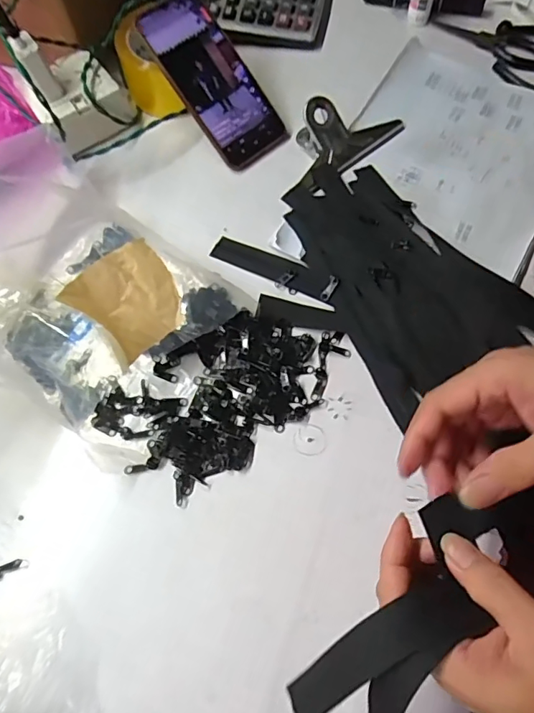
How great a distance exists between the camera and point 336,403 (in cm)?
41.4

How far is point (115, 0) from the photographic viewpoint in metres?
0.611

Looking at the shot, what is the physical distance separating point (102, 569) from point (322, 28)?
0.600m

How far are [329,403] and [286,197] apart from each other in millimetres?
205

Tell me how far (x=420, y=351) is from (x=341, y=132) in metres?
0.238

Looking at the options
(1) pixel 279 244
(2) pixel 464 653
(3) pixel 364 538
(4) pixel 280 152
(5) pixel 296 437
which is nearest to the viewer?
(2) pixel 464 653

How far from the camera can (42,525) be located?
0.391m

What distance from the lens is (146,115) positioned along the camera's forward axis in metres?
0.564

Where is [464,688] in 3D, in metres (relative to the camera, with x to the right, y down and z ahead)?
(0.096, 0.160, 0.237)

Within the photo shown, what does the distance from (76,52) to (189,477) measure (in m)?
0.458

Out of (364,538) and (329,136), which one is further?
(329,136)

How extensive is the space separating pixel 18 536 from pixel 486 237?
0.470 metres

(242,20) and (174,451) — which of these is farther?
(242,20)

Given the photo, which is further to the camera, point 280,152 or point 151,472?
point 280,152

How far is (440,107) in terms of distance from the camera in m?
0.530

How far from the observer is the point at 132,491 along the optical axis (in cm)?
39.6

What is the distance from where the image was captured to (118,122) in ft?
1.750

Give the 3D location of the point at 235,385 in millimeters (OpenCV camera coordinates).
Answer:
(-26, 25, 423)

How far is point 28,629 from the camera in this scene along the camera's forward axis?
359mm

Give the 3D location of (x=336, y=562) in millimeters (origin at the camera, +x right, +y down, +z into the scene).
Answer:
(51, 149, 360)

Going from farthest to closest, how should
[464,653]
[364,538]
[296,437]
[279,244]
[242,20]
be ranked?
[242,20], [279,244], [296,437], [364,538], [464,653]

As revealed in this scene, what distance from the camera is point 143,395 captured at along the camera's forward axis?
1.399 feet

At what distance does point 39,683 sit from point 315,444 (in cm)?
25.1
